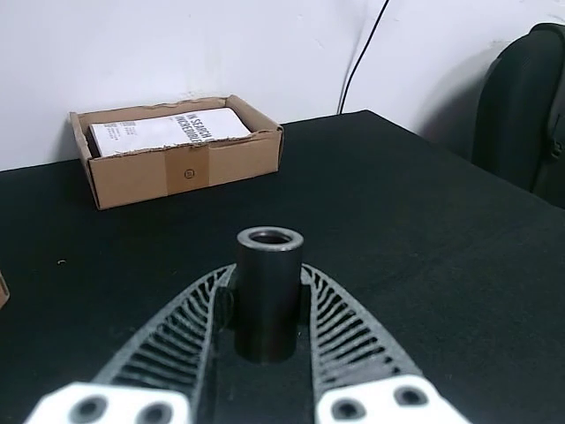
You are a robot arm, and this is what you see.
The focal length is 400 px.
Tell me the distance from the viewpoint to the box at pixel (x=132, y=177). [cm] 36.2cm
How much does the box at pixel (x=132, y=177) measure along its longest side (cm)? 19.4cm
